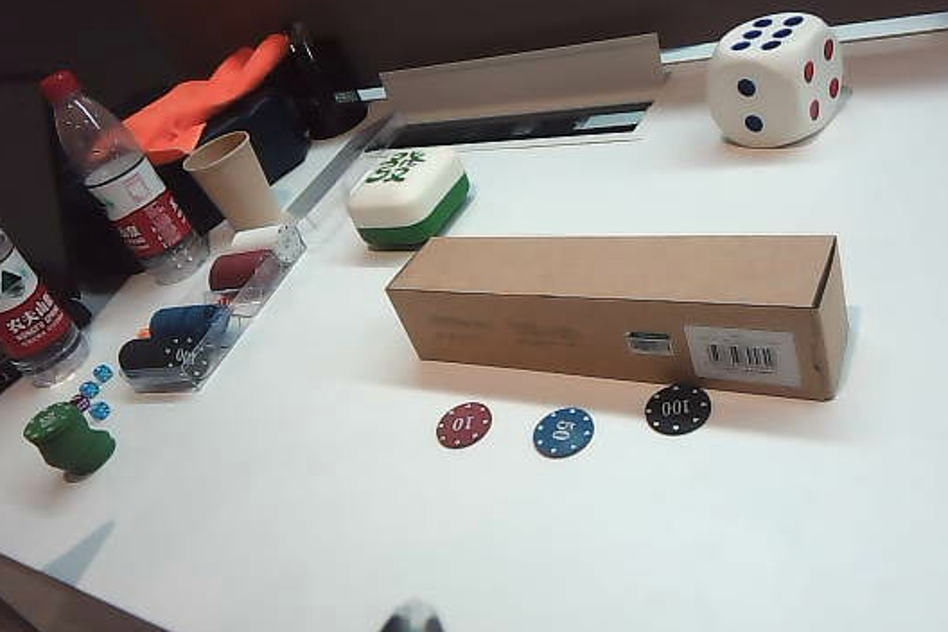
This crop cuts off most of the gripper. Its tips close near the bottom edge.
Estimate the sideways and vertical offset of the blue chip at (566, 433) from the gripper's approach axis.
0.049 metres to the right / 0.249 metres down
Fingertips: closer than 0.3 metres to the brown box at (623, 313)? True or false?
false
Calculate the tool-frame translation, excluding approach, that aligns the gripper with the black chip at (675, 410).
0.112 metres to the right / 0.226 metres down
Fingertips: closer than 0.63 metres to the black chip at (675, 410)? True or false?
true
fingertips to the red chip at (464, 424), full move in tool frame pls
0.016 metres to the left / 0.269 metres down / 0.354 metres forward
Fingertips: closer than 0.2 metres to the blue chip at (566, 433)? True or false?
false
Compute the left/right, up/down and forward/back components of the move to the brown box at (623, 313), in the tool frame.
0.081 metres to the right / 0.177 metres down / 0.347 metres forward
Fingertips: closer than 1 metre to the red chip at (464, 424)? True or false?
true
